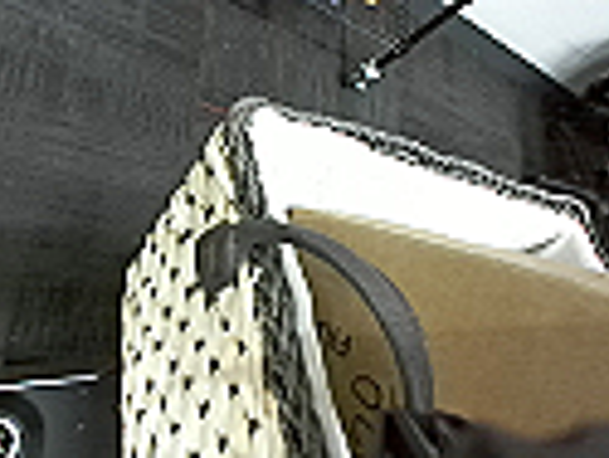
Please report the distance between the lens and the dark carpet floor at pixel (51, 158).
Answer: 31.2 inches.
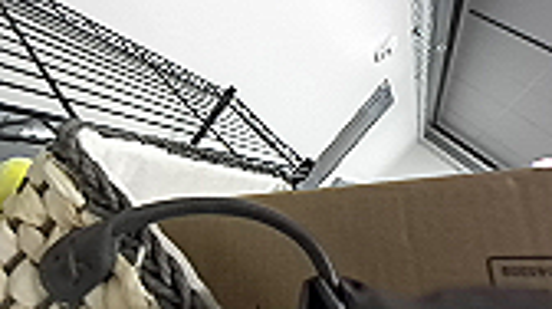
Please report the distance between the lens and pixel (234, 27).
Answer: 29.1 inches.
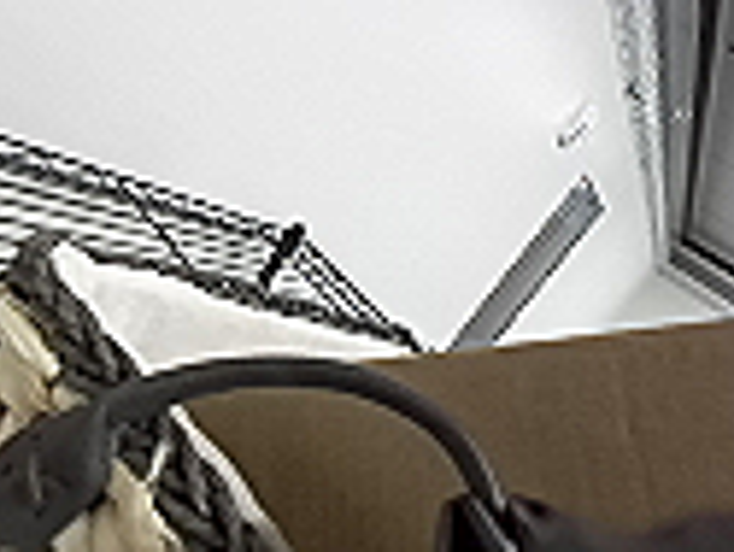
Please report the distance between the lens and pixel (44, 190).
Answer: 22.7 inches.
